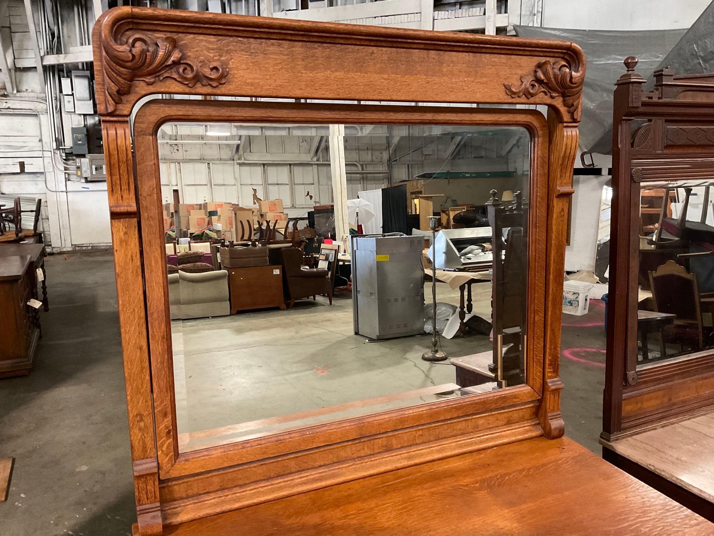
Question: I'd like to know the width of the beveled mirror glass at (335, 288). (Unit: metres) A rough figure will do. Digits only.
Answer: 0.7

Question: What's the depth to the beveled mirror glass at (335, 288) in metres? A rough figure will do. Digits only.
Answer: 1.3

